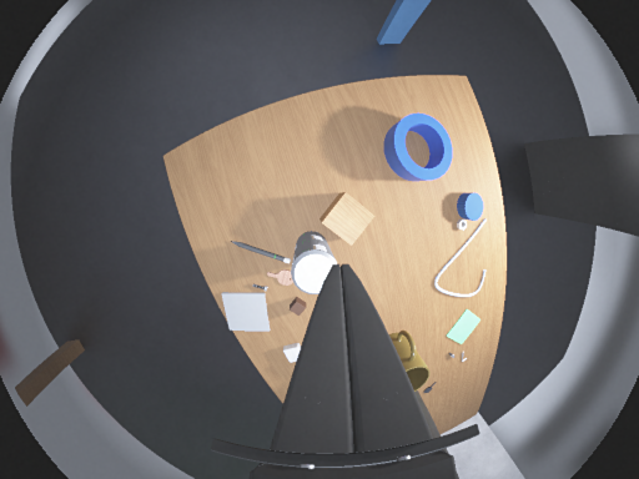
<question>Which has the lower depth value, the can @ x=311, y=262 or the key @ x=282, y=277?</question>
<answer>can</answer>
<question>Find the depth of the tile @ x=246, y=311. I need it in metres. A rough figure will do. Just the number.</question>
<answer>0.37</answer>
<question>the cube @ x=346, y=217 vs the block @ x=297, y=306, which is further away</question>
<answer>block</answer>
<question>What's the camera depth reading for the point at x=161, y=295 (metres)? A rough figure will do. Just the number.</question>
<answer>1.13</answer>
